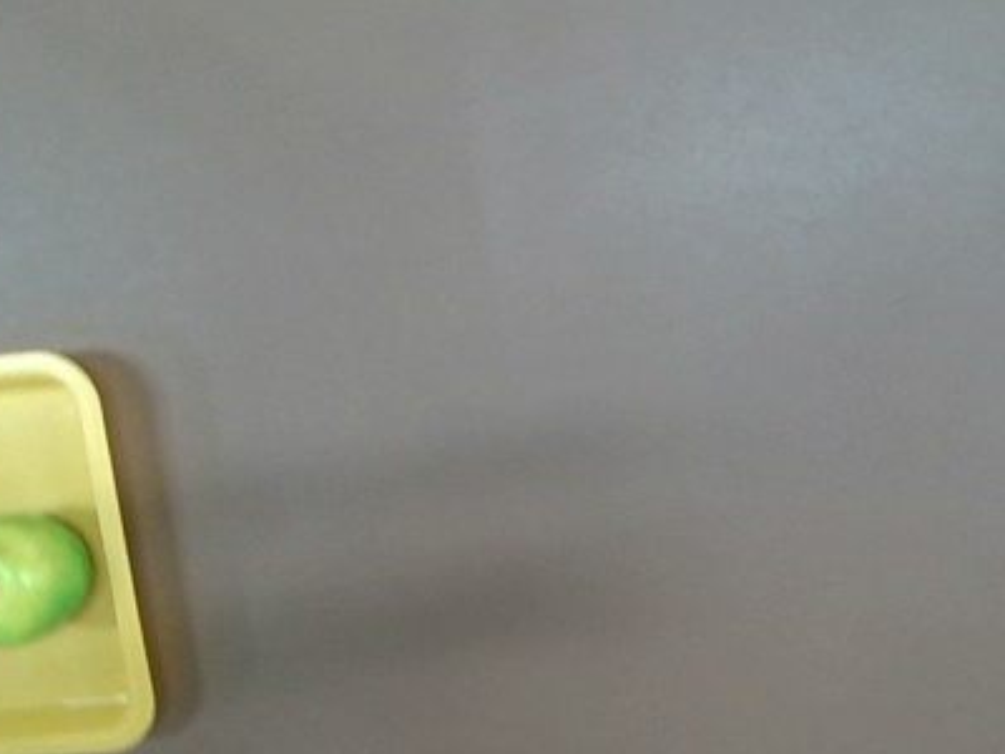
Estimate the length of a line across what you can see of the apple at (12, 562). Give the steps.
True size ≈ 7.7 cm
Endpoints: (12, 516), (12, 644)
Size in pixels = 644 - 516 = 128 px
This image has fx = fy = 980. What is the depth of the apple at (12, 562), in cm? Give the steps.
Depth = focal length * true size / size in pixels = 980 * 7.7 / 128 = 59.0 cm
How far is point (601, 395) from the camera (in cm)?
61.2
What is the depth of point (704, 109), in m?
0.580
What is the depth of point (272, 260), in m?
0.605
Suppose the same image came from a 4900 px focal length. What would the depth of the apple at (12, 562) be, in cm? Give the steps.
Depth = focal length * true size / size in pixels = 4900 * 7.7 / 128 = 294.8 cm
